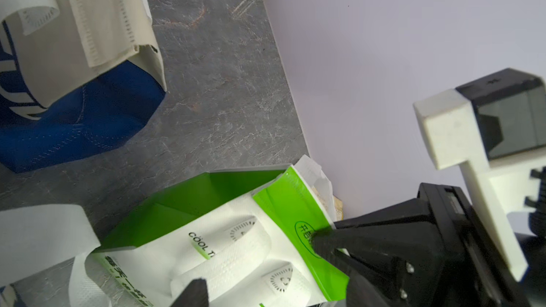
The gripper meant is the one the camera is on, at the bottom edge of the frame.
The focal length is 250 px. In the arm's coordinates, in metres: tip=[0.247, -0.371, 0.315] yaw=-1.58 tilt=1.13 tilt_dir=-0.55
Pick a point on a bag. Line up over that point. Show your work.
Bag: pixel (46, 56)
Going straight down, the gripper lands at: (81, 278)
Error right in the image ≈ -0.088 m
Error up in the image ≈ 0.112 m
Image right, in the arm's axes = (cos(yaw), sin(yaw)) = (cos(-1.58), sin(-1.58)) = (-0.009, -1.000)
Image up, in the arm's axes = (-sin(yaw), cos(yaw)) = (1.000, -0.009)
Move = error right · image right + error up · image up = -0.088 · (-0.009, -1.000) + 0.112 · (1.000, -0.009) = (0.113, 0.087) m
Target = tip + move = (0.247, -0.371) + (0.113, 0.087) = (0.360, -0.284) m
Length of the move = √(0.113² + 0.087²) = 0.143 m
Lined up before the move (within 0.02 m)? 0.143 ≥ 0.02, so no
